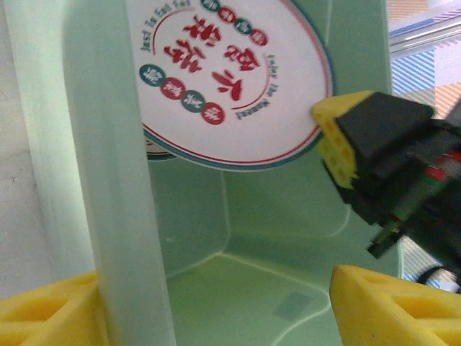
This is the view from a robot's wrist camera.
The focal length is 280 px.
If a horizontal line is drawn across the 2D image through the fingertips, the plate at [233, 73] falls above it.
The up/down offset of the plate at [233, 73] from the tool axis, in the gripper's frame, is 1.9 inches up.
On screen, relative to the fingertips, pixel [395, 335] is lower.
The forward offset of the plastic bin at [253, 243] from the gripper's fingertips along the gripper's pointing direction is 7.8 inches.
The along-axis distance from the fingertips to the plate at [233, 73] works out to 5.3 inches.
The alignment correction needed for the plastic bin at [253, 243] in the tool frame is 1.3 inches right and 5.9 inches down.
